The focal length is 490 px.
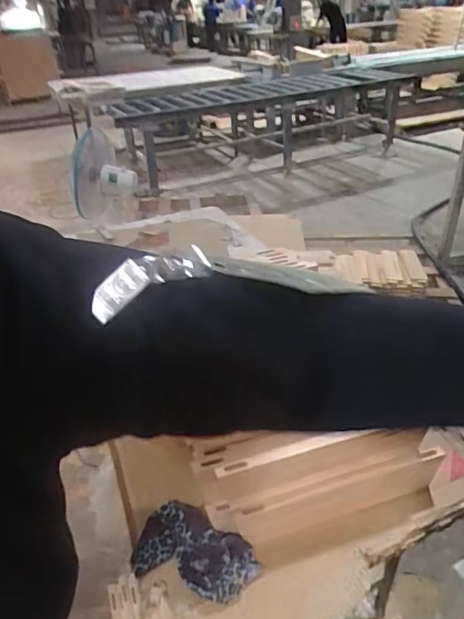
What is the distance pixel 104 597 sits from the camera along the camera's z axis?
1485 millimetres

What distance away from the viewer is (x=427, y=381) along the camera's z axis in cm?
23.4

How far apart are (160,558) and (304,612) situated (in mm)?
225

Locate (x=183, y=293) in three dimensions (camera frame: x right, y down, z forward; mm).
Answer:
(-19, -6, 191)

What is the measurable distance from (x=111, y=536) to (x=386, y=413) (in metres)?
1.56

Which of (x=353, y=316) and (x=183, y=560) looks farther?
(x=183, y=560)

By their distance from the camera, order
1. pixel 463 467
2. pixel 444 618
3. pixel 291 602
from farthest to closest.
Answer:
pixel 444 618 → pixel 463 467 → pixel 291 602

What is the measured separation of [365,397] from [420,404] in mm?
28

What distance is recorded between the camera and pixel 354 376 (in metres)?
0.23

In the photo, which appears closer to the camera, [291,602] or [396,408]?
[396,408]

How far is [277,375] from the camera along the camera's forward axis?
0.21 metres

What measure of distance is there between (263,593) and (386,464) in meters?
0.28

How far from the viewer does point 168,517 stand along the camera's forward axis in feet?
2.55

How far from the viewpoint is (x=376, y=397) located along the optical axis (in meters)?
0.23

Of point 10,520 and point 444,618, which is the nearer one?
point 10,520

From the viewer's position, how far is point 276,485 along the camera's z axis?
745mm

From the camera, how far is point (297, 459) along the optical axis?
0.75 metres

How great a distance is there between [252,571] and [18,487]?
58.0 centimetres

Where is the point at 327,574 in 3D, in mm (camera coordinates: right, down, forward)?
(142, 394, 725)

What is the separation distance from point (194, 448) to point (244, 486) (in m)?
0.10

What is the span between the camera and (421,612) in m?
1.36

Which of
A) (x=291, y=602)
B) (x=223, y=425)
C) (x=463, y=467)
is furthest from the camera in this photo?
(x=463, y=467)

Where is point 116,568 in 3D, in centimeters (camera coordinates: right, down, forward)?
(-36.1, 80.5, 151.4)
